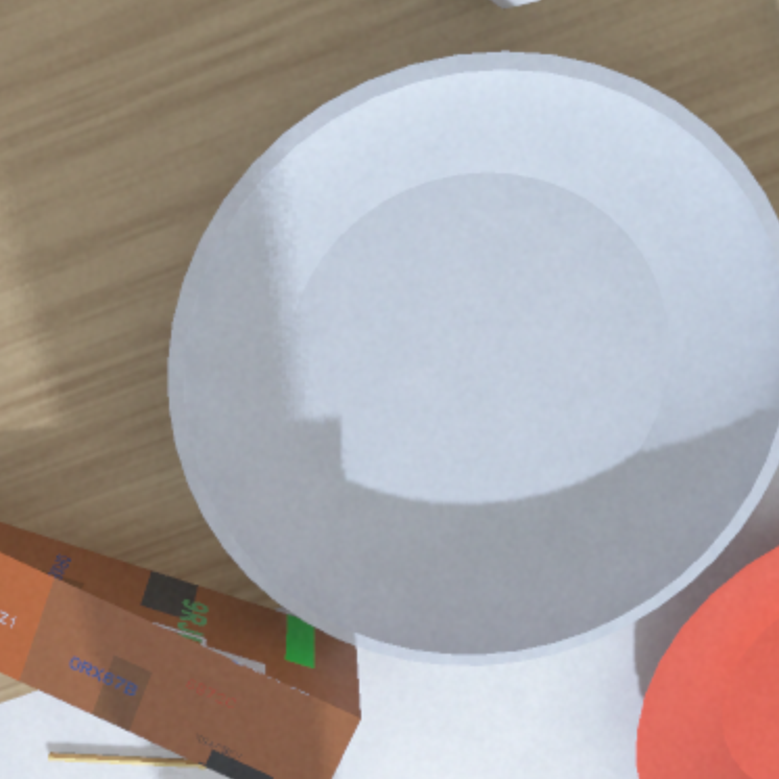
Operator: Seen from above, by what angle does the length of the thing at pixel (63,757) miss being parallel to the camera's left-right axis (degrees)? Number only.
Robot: 7
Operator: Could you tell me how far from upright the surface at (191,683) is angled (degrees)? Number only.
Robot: 76
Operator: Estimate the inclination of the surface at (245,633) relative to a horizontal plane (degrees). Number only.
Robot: 90
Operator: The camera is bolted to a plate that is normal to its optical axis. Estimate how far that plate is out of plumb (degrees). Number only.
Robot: 71
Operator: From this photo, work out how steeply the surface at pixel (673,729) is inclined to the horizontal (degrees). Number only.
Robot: 22
